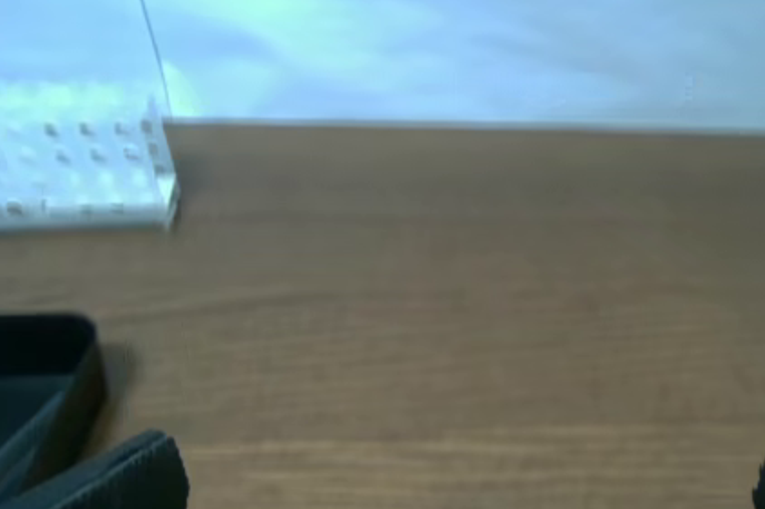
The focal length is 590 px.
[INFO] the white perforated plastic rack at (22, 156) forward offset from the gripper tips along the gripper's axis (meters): 0.29
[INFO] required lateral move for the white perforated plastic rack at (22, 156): left
